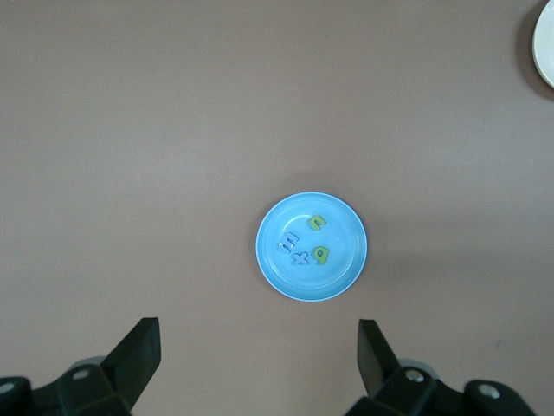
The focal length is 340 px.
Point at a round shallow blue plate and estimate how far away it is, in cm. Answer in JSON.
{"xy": [312, 240], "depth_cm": 62.3}
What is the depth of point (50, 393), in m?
0.102
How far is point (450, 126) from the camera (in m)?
0.607
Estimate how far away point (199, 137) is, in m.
0.622
